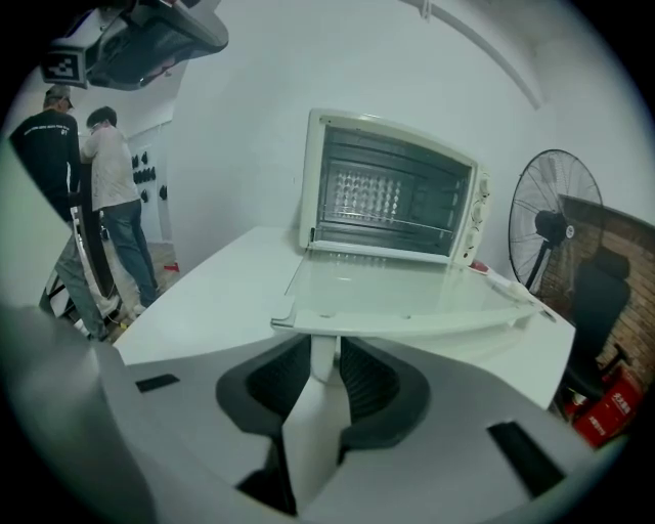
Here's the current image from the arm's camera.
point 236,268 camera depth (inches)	9.8
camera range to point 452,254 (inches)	12.2
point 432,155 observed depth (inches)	9.9
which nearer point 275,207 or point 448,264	point 448,264
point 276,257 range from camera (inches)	12.1
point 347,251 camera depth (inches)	12.0
